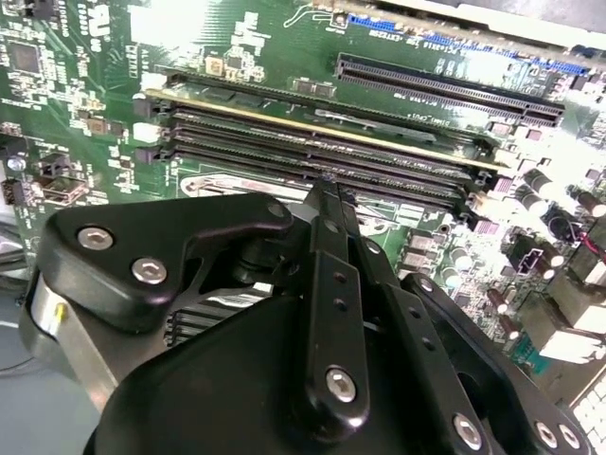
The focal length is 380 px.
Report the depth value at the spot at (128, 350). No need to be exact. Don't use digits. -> Seven centimetres.
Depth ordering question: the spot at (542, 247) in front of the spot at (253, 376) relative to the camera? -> No.
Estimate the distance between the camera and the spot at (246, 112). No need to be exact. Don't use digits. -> Thirteen centimetres.
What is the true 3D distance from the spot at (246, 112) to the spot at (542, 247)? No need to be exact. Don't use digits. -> Fifteen centimetres.
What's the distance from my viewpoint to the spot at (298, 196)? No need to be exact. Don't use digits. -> Eighteen centimetres.
